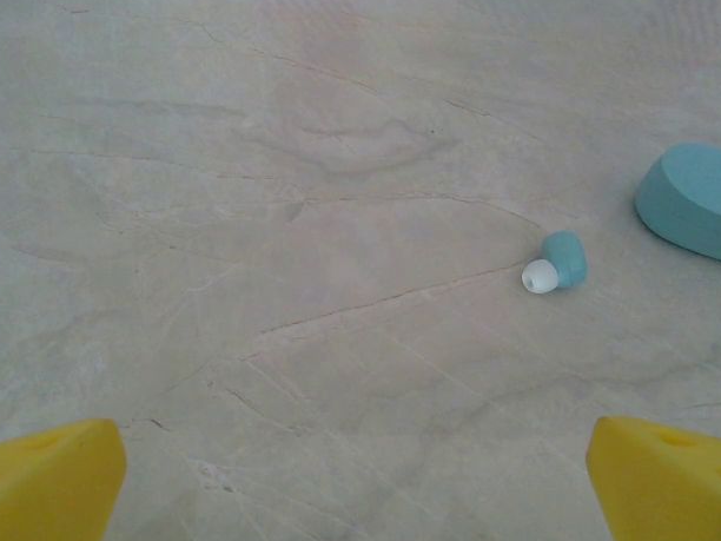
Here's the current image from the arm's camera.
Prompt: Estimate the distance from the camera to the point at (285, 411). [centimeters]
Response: 13.7

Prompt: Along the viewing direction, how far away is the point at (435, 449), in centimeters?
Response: 13.5

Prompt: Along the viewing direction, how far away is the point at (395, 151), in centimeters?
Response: 20.4

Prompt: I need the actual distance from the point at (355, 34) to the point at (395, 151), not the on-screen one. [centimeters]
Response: 9.4

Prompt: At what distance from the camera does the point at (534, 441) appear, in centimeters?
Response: 14.0

